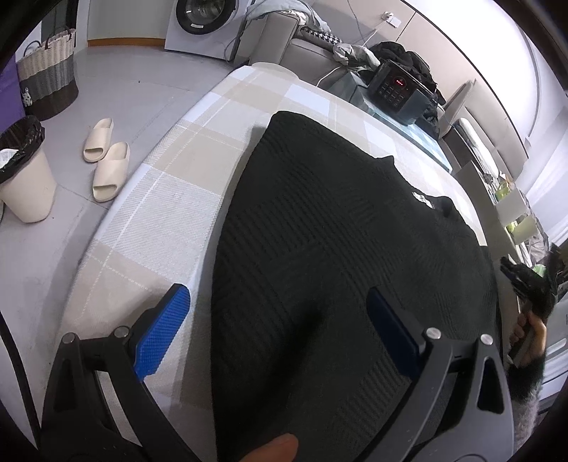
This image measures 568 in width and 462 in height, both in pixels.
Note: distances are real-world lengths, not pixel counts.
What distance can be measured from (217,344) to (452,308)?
265mm

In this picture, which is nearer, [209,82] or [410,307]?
[410,307]

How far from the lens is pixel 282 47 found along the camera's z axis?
1239mm

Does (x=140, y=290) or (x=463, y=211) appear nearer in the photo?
(x=140, y=290)

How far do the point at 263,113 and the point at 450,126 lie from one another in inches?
113.65

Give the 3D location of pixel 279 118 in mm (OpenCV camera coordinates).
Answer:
(-1, -127, 236)

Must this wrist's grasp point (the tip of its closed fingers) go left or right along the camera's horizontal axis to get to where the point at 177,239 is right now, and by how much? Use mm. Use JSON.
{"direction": "left", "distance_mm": 71}

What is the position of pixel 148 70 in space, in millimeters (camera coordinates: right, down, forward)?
(-1057, -1258, 1194)

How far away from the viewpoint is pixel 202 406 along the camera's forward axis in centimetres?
9.2

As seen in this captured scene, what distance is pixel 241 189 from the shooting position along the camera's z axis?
17.6 cm

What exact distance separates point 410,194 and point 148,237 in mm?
321

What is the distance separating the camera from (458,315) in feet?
0.64

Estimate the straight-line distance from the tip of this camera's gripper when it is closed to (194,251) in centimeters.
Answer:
6.2

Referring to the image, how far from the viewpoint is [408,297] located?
182mm

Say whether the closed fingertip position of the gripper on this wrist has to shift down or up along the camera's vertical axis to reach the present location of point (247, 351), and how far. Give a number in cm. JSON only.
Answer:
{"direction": "down", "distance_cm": 3.7}

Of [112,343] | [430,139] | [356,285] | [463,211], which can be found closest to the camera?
[112,343]

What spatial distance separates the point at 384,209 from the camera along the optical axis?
0.23 metres

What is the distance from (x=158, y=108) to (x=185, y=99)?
20.6 cm

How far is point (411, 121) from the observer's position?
0.91 meters

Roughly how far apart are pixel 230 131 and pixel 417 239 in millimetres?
248

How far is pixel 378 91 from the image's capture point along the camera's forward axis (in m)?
0.89

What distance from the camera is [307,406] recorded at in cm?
10.1

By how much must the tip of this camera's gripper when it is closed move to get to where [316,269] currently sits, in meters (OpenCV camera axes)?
(0.027, -0.004, 0.028)

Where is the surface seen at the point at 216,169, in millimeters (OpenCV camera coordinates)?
(-56, -51, 185)

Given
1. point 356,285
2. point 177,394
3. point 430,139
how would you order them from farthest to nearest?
point 430,139 > point 356,285 > point 177,394

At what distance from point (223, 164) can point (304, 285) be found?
127 millimetres
